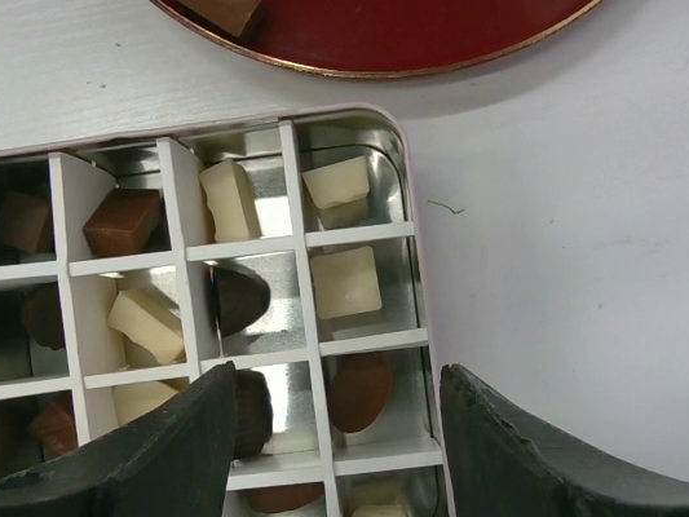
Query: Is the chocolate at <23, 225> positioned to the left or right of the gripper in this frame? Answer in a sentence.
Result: With respect to the fingers, the chocolate at <23, 225> is located on the left.
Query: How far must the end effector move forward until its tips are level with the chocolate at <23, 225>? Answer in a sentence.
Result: Depth-wise, along the approach, the chocolate at <23, 225> lies in front of the fingers by 9.9 centimetres.
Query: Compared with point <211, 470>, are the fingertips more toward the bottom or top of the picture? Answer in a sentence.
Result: The fingertips are nearer the top of the picture than point <211, 470>.
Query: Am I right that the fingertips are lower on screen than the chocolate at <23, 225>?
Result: Yes.
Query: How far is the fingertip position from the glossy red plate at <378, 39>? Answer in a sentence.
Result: Measured from the fingertips, the glossy red plate at <378, 39> is 17.6 centimetres away.
